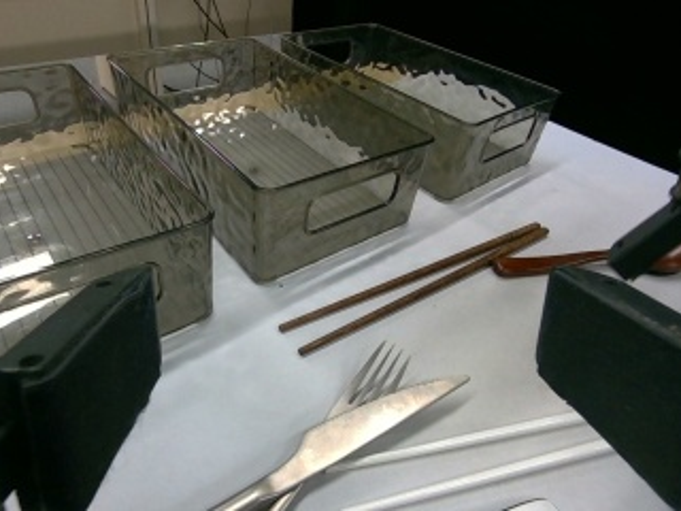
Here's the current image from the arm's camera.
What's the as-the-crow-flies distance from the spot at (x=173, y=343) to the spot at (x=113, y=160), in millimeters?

182 millimeters

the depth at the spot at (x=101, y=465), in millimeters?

72 millimeters

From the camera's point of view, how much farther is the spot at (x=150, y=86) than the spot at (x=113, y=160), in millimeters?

75 millimeters

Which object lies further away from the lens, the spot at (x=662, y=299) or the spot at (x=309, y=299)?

the spot at (x=662, y=299)

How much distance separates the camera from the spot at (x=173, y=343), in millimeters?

264 millimeters

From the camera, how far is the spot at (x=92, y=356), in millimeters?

68 millimeters

